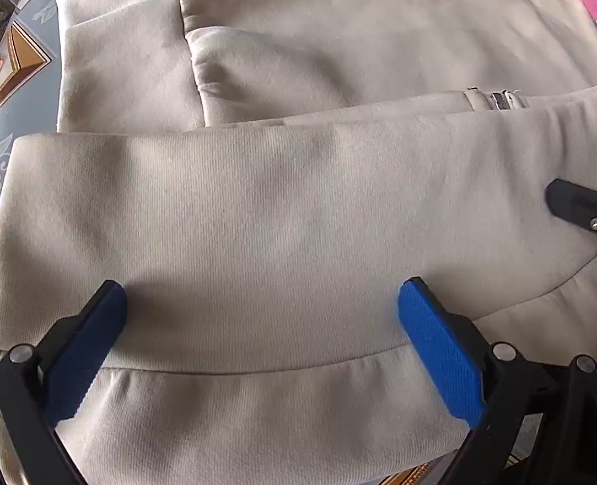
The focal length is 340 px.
- For this image, determine the depth of the desk at (1, 71). Round it.
- 0.15 m
- The point at (437, 101) is how far from the camera? Round it.
- 0.12 m
- Which of the two, the point at (296, 142) or the point at (324, 55), is further from the camera?
- the point at (324, 55)
- Range to the point at (334, 399)? Round it.
- 0.10 m
- depth from camera for the point at (208, 0)
Round it.
- 0.15 m
- How far away does the point at (312, 223) sit from the point where this was shot? Round it.
- 0.12 m
